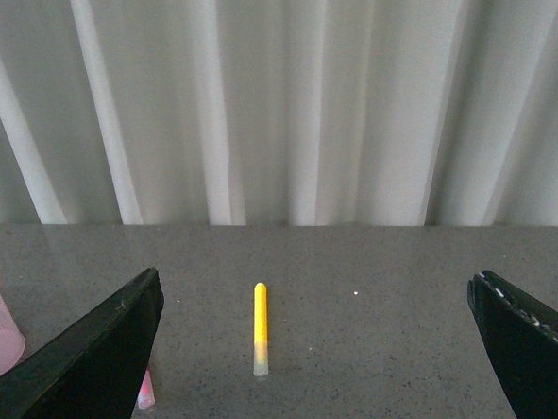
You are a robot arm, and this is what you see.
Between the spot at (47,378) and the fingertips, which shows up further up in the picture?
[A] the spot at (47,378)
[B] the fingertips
B
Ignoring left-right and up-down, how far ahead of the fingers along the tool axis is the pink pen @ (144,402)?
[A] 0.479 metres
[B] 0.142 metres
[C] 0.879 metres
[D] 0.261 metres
B
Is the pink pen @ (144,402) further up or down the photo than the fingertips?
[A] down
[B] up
A
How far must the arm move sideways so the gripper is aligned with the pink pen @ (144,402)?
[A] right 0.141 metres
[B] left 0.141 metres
B
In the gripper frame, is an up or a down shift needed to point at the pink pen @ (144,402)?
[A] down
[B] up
A
